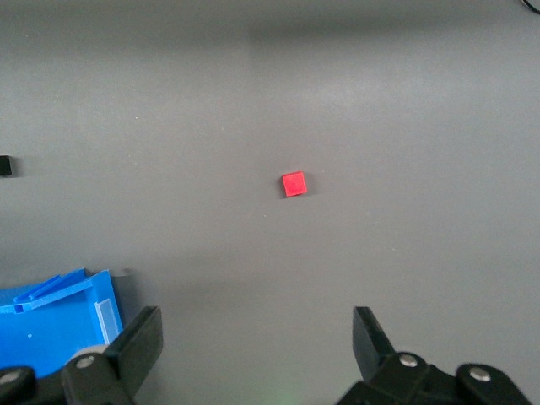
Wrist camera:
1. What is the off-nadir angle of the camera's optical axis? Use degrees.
9°
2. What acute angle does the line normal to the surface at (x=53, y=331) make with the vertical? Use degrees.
1°
